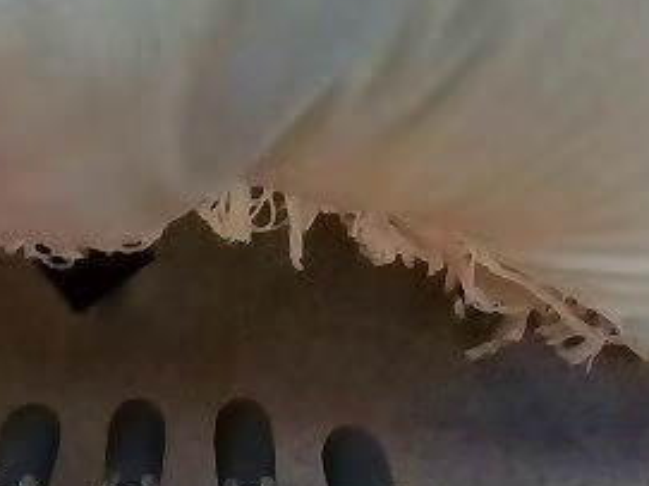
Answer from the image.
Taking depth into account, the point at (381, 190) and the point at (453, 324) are nine inches apart.
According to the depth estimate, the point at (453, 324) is sixteen inches from the camera.
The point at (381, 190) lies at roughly eight inches from the camera.
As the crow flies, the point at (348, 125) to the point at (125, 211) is two inches.
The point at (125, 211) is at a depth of six inches.
